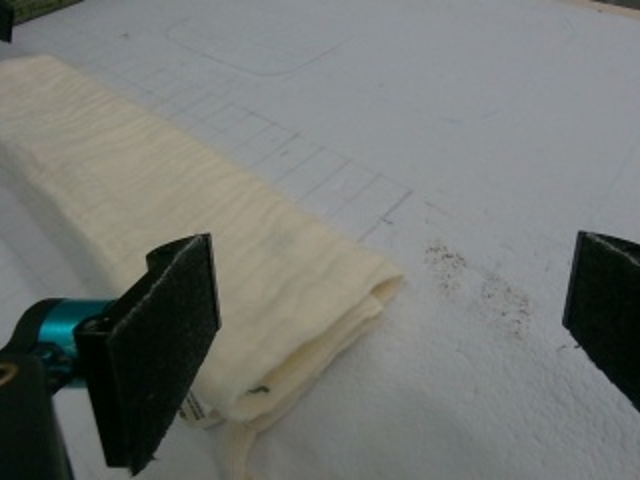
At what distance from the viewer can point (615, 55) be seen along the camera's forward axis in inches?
11.01

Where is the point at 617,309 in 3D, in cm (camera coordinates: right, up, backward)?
(5.7, -1.3, -7.9)

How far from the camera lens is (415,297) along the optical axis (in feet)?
0.559

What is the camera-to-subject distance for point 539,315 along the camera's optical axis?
15.9 cm

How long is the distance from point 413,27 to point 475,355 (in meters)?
0.274

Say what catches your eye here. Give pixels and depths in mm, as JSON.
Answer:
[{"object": "cloth", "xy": [171, 189], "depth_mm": 204}]

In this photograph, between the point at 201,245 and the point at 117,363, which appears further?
the point at 201,245

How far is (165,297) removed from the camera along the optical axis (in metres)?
0.080

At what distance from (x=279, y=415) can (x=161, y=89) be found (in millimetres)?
241

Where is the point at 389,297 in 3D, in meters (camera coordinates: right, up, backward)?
(0.027, -0.022, -0.171)

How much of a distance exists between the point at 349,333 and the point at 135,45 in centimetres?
31.1

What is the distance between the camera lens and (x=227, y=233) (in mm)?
181

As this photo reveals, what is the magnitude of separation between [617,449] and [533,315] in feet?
0.162

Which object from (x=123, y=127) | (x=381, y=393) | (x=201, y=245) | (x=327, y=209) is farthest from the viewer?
(x=123, y=127)

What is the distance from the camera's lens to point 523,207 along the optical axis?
0.644 ft

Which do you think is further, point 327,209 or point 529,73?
point 529,73

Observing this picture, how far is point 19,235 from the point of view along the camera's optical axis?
216 millimetres

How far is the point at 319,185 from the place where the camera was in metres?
0.219
